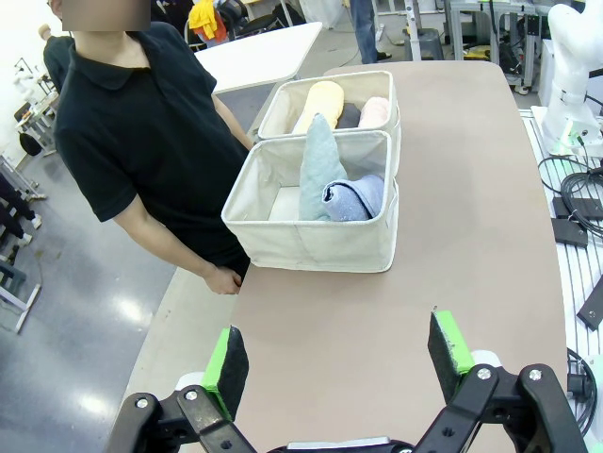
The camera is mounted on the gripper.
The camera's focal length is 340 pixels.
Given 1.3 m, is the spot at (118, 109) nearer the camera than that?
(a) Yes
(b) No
(a) Yes
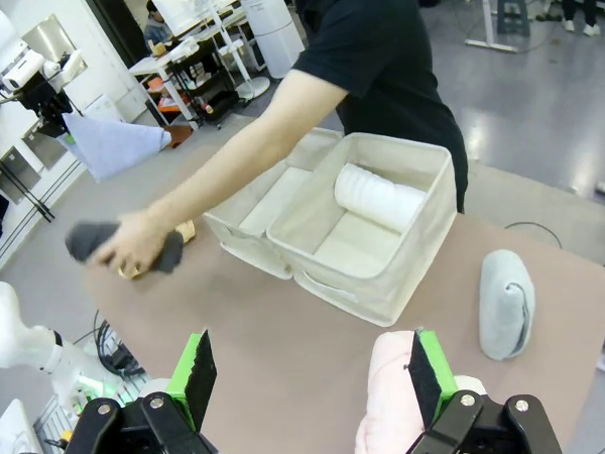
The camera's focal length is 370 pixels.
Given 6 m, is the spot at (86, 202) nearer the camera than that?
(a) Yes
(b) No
(a) Yes
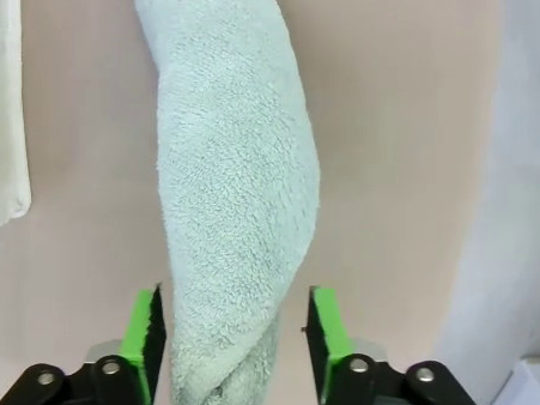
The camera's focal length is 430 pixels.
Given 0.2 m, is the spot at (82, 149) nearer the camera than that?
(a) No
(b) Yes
(a) No
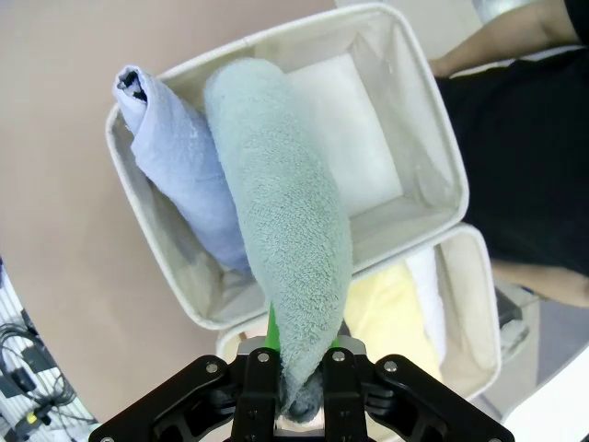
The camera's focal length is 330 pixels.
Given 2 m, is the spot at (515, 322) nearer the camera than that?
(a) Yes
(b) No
(a) Yes
